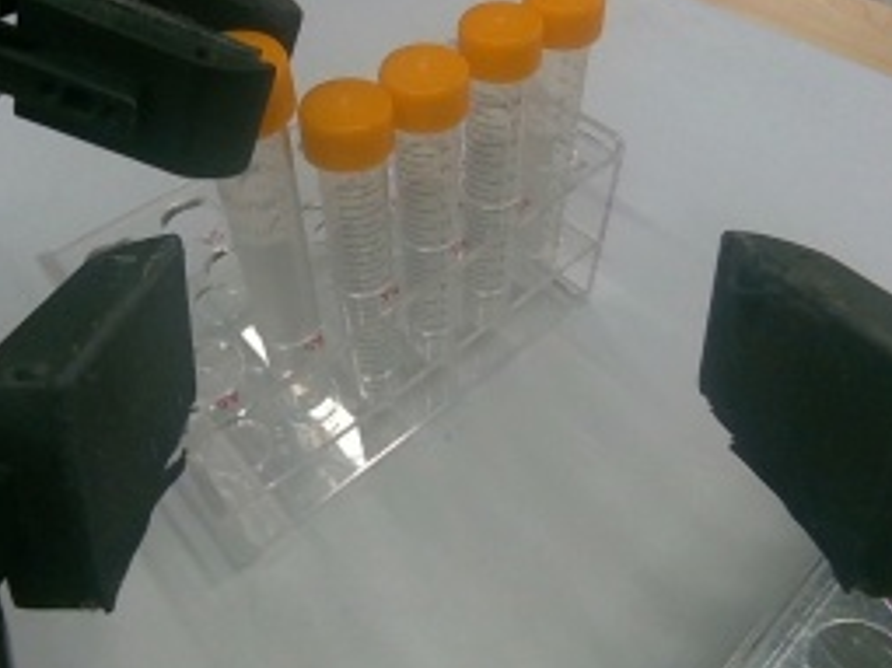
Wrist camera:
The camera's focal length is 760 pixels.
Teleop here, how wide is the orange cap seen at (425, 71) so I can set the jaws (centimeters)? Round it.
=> 2 centimetres.
